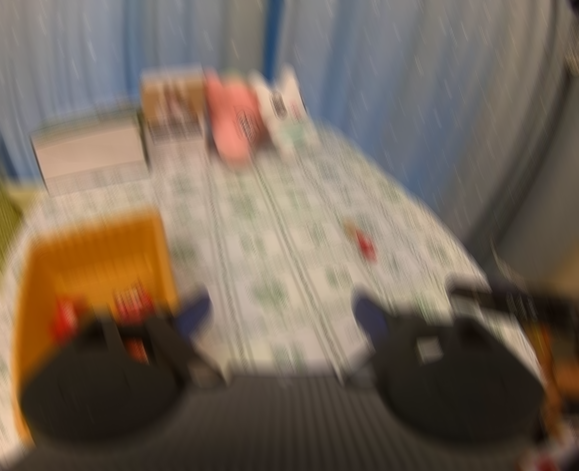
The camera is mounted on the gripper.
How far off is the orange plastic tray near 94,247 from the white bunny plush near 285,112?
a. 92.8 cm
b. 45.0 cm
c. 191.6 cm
b
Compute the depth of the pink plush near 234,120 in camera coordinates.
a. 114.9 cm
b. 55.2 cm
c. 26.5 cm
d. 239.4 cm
b
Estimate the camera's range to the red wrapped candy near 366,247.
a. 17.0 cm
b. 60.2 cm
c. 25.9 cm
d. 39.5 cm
d
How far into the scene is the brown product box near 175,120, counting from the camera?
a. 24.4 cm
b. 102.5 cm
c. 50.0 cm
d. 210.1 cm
c
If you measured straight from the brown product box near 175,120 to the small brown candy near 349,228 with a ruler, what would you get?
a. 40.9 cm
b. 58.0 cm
a
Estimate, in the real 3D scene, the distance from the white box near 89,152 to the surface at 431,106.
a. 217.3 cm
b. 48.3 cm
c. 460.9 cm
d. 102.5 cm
d
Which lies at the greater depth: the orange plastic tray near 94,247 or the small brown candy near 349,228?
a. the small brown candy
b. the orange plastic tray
a
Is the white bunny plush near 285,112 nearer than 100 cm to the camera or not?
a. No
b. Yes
b
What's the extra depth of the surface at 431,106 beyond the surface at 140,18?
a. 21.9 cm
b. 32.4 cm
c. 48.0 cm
a
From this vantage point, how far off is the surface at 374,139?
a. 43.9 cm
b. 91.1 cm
b
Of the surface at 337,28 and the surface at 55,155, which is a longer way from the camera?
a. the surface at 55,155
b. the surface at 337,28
b
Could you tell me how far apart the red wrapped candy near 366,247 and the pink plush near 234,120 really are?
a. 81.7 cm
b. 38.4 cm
b
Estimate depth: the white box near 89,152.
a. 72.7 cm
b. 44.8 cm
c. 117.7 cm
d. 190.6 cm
b
